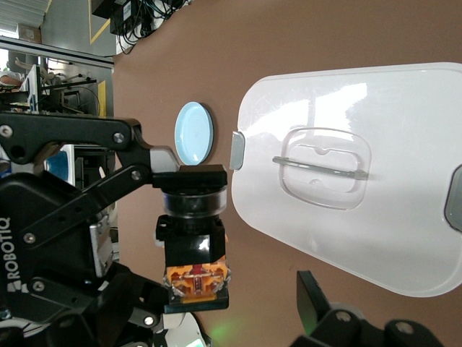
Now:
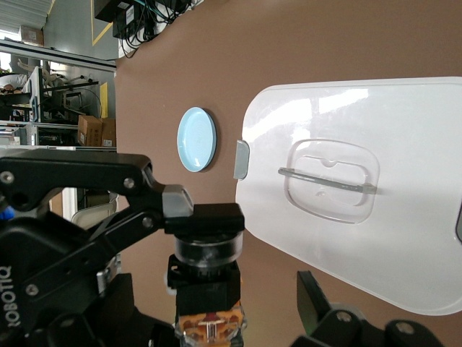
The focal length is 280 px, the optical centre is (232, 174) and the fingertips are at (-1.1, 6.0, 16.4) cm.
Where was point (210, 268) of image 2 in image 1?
[195, 220]
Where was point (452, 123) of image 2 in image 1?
[441, 108]
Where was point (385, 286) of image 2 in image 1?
[374, 269]
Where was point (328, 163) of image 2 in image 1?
[321, 150]
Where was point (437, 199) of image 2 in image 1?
[427, 183]
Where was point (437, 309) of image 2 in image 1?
[426, 291]
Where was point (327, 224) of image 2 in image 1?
[319, 211]
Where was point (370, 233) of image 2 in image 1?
[361, 218]
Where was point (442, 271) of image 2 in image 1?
[431, 252]
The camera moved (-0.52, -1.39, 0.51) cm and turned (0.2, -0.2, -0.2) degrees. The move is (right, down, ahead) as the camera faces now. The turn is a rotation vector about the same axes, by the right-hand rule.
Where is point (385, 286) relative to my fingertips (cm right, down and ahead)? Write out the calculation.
Same point in image 1: (374, 269)
Lens distortion: small
With the camera's turn undone = (374, 269) rotated by (-0.2, 0.2, 0.2) degrees = (375, 271)
Parallax in y = 271 - 286 = -15 px
Pixels from centre = 271 - 174 = 97 px
Depth = (focal length * move down - pixels from centre * move ahead) / parallax = (280 * (-1.39) - 97 * 0.51) / (-15) = (-389.2 - 49.47) / (-15) = -438.67 / (-15) = 29.2 cm
Right of the camera: about 16.2 cm
Down from the camera: about 11.8 cm
Offset = (right, down, depth) - fingertips = (16.2, 11.8, 29.2) - (-1.1, 6.0, 16.4) = (17.3, 5.8, 12.8) cm
Would closing now pinch that exact spot? no
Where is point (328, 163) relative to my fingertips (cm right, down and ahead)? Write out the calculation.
Same point in image 1: (321, 150)
Lens distortion: small, but the point shifts too little to triangulate reliably
Depth by eye: about 34.4 cm
Right of the camera = (x - centre x) * depth / focal length = (328 - 232) * 34.4 / 280 = 11.8 cm
Down from the camera = (y - centre y) * depth / focal length = (163 - 174) * 34.4 / 280 = -1.4 cm
Offset = (right, down, depth) - fingertips = (11.8, -1.4, 34.4) - (-1.1, 6.0, 16.4) = (12.9, -7.4, 18.0) cm
Would closing now pinch that exact spot? no
